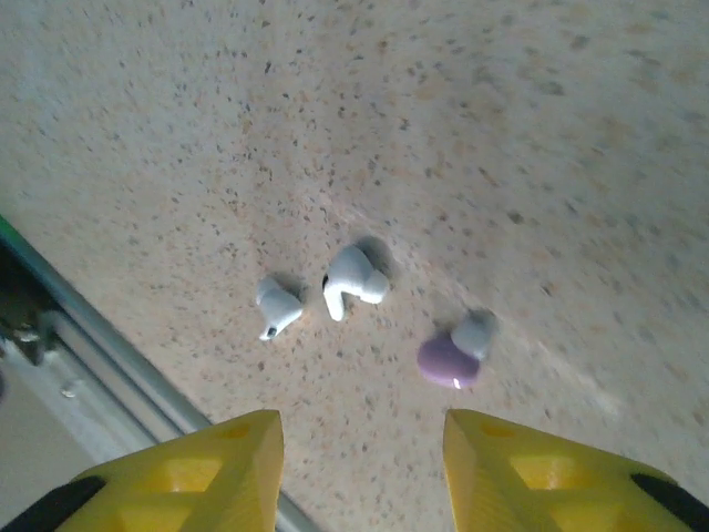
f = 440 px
In this photo, of the surface at [274, 334] and the surface at [475, 57], the one closer to the camera is the surface at [475, 57].
In this photo, of the surface at [663, 402] and the surface at [192, 73], the one closer to the camera is the surface at [663, 402].
In this photo, of the surface at [332, 340] and the surface at [530, 218], the one closer to the camera is the surface at [530, 218].
